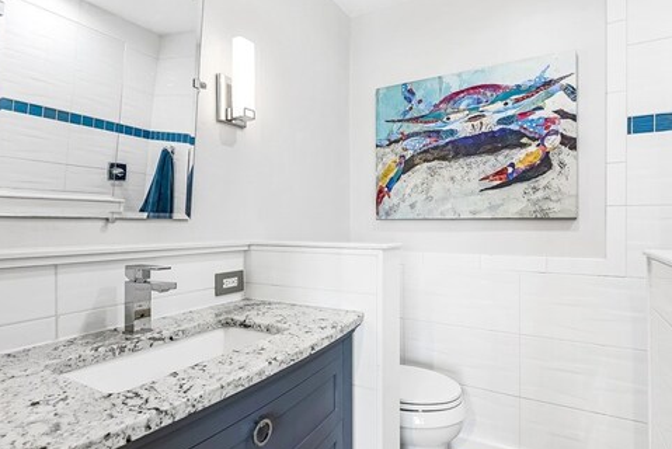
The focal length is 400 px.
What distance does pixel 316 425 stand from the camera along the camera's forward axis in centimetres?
109

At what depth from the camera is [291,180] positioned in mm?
2001

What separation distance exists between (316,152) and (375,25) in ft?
2.97

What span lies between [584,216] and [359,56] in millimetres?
1577

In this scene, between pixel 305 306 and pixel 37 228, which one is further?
pixel 305 306

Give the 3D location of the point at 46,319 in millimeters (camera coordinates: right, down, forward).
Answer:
(-743, 246, 1104)

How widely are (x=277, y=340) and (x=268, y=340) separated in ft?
0.07

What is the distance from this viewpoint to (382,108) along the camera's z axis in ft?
7.63

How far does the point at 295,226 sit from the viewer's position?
2.02 meters

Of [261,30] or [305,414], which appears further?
[261,30]

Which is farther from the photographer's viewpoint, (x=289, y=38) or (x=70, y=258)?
(x=289, y=38)

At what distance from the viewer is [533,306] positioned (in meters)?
1.83

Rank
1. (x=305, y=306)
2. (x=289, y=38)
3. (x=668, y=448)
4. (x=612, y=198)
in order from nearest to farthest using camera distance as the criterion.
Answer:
(x=668, y=448) → (x=305, y=306) → (x=612, y=198) → (x=289, y=38)

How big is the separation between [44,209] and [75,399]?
58 cm

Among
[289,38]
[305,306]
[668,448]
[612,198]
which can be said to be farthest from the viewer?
[289,38]

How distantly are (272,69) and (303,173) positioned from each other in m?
0.51

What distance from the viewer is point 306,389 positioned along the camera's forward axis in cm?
105

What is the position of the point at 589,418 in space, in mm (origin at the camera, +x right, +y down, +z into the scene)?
(1148, 877, 1708)

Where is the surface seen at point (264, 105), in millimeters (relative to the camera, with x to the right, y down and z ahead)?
(-315, -534, 1840)

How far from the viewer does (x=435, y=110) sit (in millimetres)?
2132

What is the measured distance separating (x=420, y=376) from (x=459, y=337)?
333 millimetres

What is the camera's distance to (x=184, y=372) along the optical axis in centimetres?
86

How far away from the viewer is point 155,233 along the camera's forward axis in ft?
4.52
